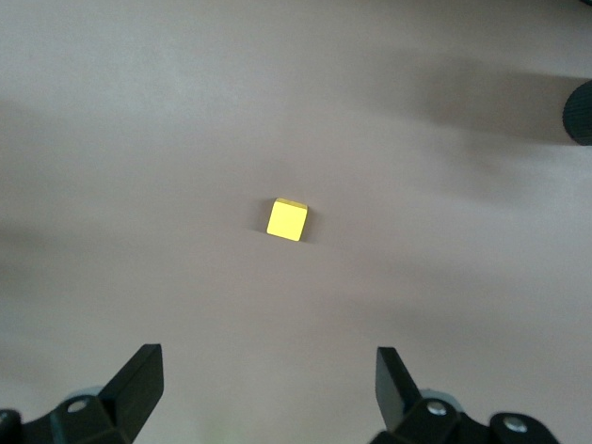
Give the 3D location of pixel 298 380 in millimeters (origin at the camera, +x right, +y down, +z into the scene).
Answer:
(5, 279, 638)

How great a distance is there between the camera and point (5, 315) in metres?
0.640

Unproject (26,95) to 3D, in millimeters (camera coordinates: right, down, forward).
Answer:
(-421, -198, 566)

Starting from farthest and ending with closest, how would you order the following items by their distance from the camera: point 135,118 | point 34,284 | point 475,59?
1. point 34,284
2. point 135,118
3. point 475,59

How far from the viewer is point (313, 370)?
2.076 feet

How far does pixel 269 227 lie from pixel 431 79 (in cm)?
32.4

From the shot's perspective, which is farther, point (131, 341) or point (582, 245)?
point (131, 341)

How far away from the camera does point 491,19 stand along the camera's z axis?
51.7 centimetres

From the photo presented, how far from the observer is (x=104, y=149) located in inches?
22.71

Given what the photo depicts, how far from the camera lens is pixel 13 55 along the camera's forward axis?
55.6cm

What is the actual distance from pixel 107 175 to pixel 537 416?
840mm

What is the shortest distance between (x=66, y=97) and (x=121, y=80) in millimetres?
94

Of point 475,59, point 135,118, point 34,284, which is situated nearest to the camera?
point 475,59

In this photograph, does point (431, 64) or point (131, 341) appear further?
point (131, 341)

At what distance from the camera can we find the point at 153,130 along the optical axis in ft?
1.864

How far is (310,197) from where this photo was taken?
57.7 cm

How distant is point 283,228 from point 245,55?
0.265m

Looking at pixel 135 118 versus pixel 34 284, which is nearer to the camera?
pixel 135 118

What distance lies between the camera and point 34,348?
0.649m

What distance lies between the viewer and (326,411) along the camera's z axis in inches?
25.48

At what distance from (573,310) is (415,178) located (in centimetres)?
34.7

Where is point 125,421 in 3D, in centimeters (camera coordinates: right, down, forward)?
(-5.7, 6.7, 12.0)

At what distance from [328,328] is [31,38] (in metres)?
0.651
